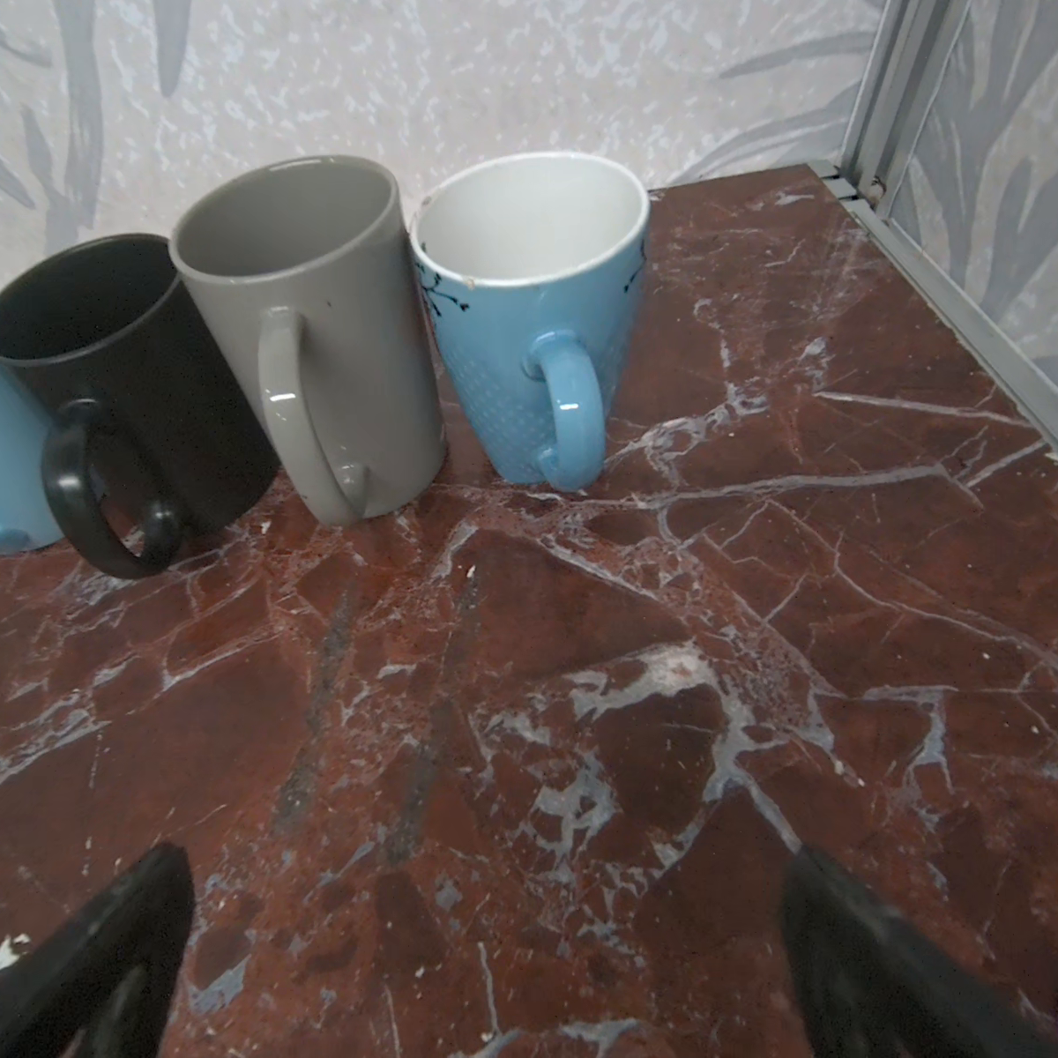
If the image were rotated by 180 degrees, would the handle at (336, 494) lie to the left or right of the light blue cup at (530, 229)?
Right
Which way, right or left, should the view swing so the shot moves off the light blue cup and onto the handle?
Left
